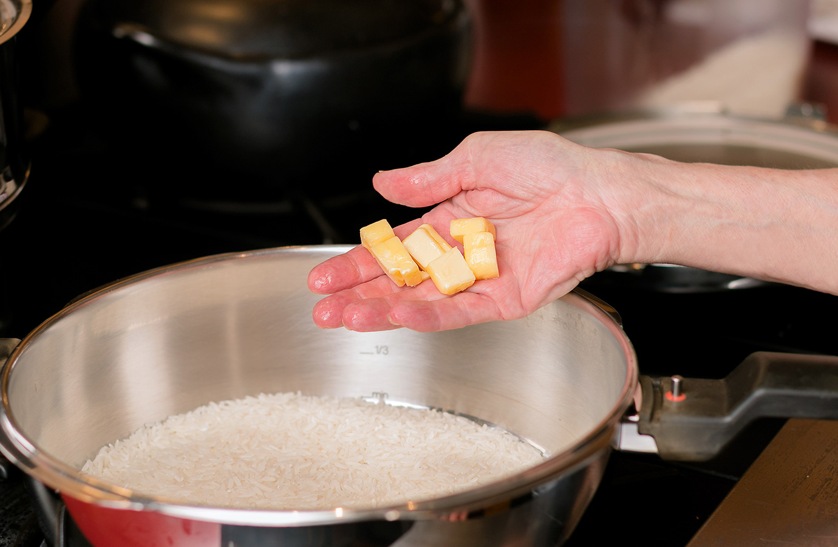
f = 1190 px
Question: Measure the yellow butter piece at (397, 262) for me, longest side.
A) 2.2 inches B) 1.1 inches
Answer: B

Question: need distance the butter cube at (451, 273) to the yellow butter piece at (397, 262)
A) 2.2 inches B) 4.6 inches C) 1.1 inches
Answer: C

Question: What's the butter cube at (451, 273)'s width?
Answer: 0.8 inches

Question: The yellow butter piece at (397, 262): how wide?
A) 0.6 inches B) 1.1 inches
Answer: A

